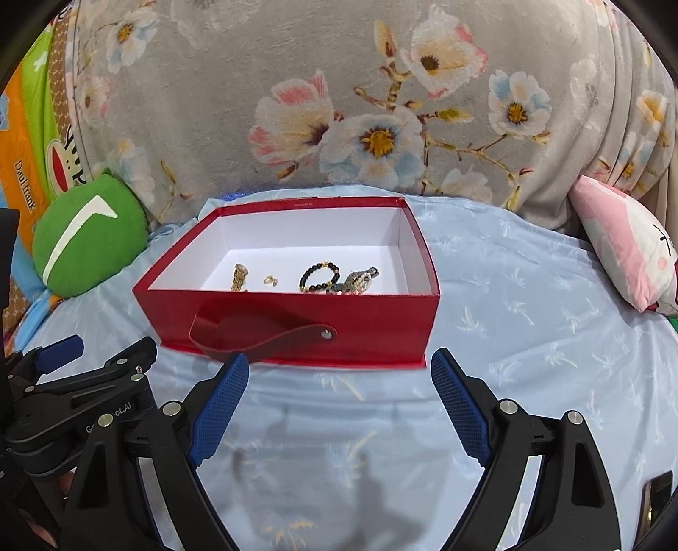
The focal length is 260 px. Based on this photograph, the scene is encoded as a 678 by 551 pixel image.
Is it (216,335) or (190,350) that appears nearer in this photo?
(216,335)

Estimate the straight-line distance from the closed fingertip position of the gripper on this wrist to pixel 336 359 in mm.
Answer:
131

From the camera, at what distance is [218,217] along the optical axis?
42.1 centimetres

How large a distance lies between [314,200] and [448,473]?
401mm

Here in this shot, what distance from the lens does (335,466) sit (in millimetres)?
172

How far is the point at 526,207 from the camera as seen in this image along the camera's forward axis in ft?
1.55

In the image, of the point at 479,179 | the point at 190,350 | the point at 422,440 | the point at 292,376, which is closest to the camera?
the point at 422,440

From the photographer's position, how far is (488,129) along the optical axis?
400 mm

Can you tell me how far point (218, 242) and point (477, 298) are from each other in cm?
43.0

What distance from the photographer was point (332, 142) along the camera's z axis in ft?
1.52

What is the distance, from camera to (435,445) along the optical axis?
17.9 centimetres

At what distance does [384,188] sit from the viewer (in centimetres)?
53.6

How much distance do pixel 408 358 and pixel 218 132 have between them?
0.53 m

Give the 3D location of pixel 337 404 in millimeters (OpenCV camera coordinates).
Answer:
(-3, 107, 219)

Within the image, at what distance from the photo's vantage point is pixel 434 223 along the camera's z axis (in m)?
0.45

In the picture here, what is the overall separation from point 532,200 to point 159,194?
0.89 meters

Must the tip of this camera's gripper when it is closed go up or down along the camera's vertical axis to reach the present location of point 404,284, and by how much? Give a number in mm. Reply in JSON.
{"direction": "up", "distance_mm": 37}

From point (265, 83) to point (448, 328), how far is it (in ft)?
1.65

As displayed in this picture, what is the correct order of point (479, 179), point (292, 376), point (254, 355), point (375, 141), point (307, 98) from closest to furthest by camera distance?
point (254, 355), point (292, 376), point (307, 98), point (375, 141), point (479, 179)

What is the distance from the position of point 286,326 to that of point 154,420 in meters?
0.17

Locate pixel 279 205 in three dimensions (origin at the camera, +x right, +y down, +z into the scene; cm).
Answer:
(-10.1, -13.2, 41.5)

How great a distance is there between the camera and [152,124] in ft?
1.25

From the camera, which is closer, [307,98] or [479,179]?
[307,98]

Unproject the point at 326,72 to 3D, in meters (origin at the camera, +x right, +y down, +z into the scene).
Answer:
(-0.026, -0.376, 0.353)

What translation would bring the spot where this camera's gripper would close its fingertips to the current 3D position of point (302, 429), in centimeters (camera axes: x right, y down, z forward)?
(-3.4, 8.7, 7.1)

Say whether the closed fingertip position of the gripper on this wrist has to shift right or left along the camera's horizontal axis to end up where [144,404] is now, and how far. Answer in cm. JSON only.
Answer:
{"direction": "left", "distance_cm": 9.0}

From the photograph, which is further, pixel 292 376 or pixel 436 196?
pixel 436 196
